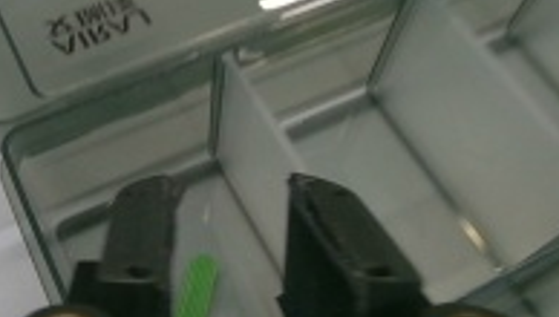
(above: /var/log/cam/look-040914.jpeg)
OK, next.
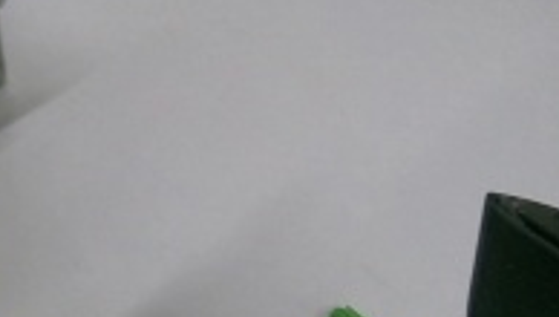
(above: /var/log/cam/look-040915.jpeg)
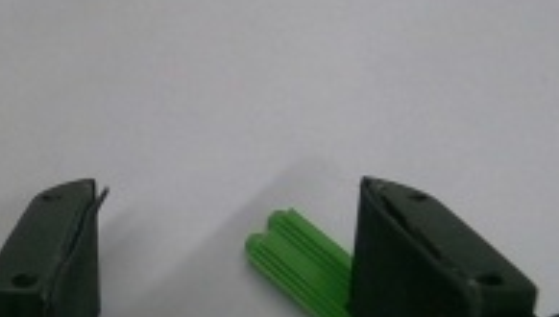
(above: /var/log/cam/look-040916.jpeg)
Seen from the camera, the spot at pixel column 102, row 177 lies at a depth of 11.6 centimeters.
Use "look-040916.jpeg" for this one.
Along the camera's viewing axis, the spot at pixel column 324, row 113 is 13.7 centimeters out.
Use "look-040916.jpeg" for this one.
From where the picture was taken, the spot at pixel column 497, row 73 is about 15.5 centimeters away.
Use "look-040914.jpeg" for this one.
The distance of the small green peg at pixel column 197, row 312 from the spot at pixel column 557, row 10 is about 12.4 centimeters.
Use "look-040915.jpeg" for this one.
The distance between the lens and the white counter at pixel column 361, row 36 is 22.2 centimeters.
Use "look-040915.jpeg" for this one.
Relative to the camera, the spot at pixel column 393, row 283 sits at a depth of 16.6 centimeters.
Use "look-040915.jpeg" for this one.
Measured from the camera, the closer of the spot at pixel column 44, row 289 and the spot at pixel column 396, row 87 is the spot at pixel column 44, row 289.
